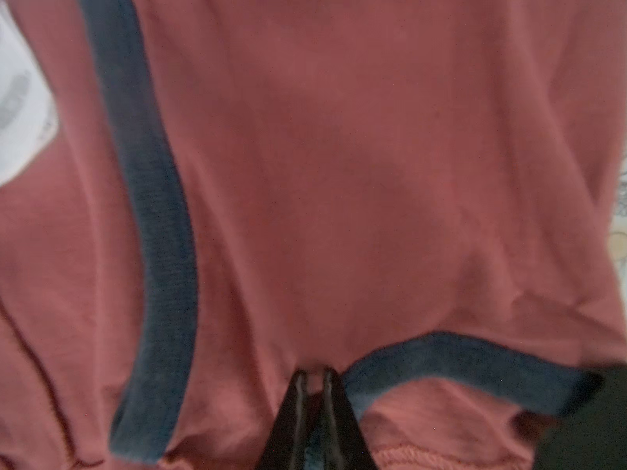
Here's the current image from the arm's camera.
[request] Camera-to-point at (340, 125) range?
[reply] 8.0 cm
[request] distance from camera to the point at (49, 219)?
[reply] 8.8 cm
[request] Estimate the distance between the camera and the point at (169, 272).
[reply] 8.7 cm
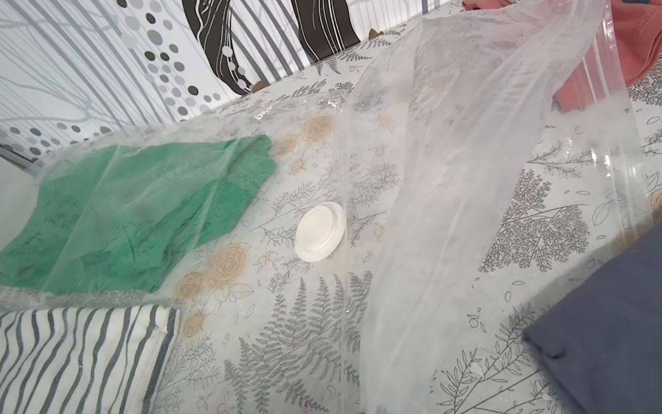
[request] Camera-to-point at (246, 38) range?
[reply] 46.3 cm
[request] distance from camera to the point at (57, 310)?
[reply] 37.3 cm
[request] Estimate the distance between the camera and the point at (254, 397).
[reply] 24.4 cm
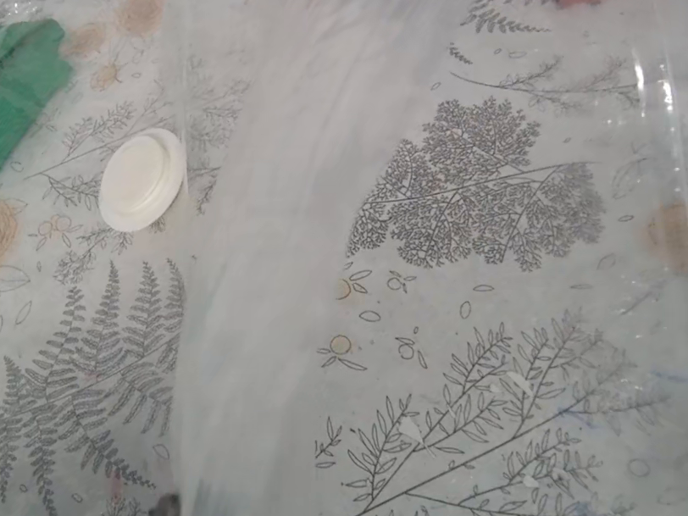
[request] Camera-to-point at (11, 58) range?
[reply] 31.2 cm
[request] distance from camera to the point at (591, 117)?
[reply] 30.7 cm
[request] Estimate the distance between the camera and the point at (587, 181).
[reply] 29.3 cm
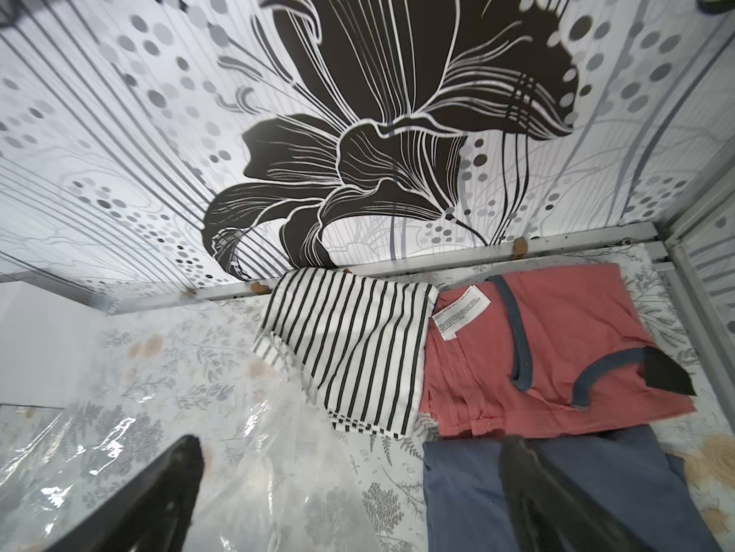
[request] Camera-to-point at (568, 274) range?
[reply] 39.7 cm
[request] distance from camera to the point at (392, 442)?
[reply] 39.4 cm
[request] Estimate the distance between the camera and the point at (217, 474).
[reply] 41.9 cm
